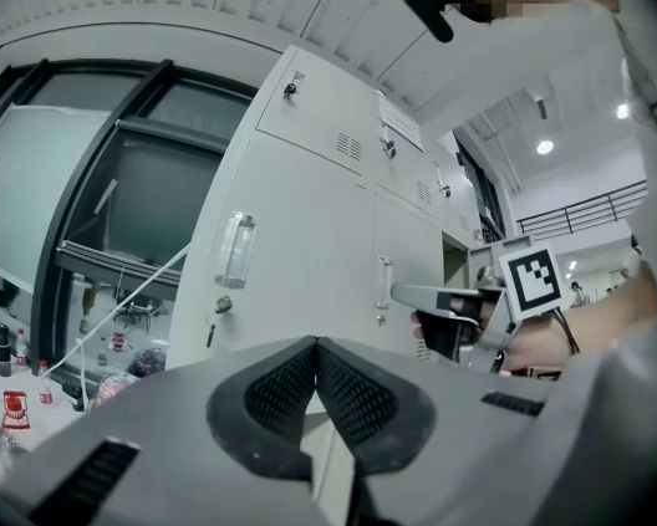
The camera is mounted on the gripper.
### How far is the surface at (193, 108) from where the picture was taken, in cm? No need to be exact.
88 cm

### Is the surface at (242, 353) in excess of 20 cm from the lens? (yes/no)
No

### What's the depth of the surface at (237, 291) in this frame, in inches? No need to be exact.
9 in

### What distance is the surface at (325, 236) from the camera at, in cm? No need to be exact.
32 cm

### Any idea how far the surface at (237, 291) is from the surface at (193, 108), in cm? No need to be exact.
154 cm

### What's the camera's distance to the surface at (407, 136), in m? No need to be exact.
0.54 m

